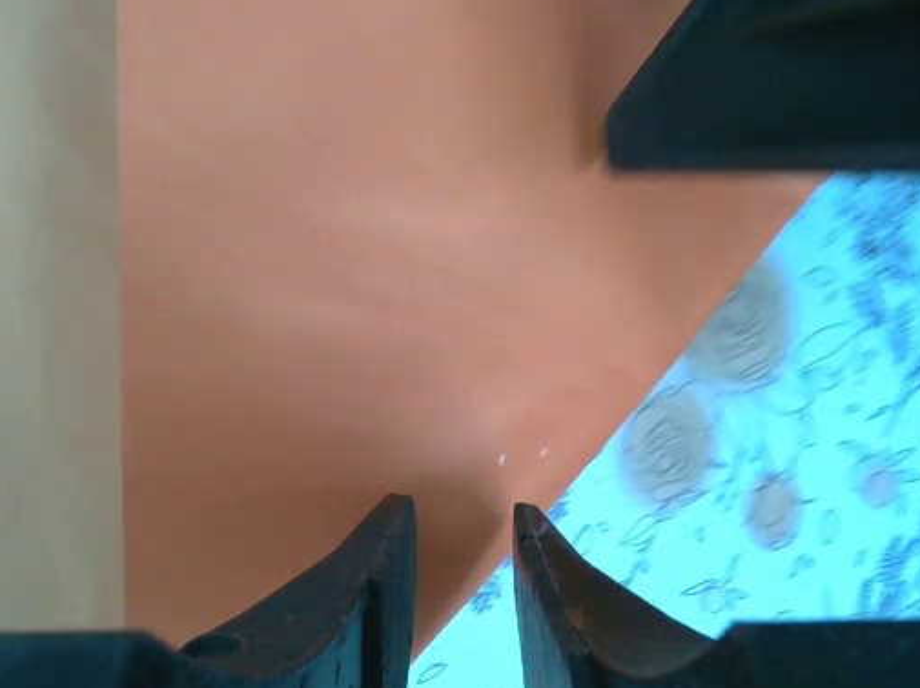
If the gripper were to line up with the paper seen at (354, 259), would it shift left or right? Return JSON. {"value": "left"}
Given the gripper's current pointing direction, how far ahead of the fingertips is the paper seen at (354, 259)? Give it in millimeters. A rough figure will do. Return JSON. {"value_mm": 46}
